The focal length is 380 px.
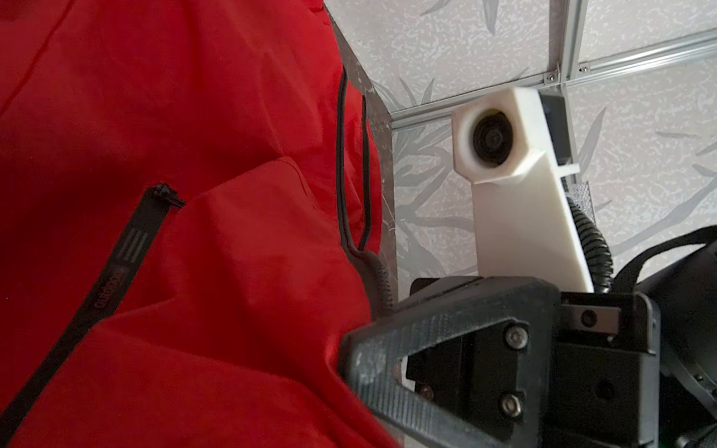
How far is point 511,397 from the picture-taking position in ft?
0.39

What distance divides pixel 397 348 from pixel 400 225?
2.618 ft

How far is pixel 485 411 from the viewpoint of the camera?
0.400ft

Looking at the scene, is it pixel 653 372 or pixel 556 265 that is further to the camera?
pixel 556 265

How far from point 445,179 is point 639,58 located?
442 millimetres

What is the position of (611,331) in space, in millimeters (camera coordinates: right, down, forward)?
(89, 35, 124)

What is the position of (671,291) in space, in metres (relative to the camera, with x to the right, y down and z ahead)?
(0.148, 0.030, 0.164)

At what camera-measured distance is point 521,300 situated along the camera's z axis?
123 mm

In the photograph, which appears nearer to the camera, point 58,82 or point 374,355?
point 374,355

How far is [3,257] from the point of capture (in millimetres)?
172

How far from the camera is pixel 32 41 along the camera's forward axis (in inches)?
7.13

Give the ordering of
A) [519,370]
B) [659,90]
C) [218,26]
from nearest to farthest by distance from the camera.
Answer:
[519,370], [218,26], [659,90]

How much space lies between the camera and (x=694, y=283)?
6.20 inches

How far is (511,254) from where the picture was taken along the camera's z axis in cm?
16.2

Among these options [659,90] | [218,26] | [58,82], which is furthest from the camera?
[659,90]

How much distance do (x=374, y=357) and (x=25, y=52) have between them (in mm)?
187

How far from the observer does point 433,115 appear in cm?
91.0

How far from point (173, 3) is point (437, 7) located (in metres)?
0.54

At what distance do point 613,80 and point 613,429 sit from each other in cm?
88.3

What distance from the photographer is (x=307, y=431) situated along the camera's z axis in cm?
7.8

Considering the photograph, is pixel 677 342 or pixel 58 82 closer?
pixel 677 342

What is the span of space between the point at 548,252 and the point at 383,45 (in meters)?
0.70

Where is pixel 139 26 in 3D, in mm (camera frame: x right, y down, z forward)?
(-131, -111, 258)
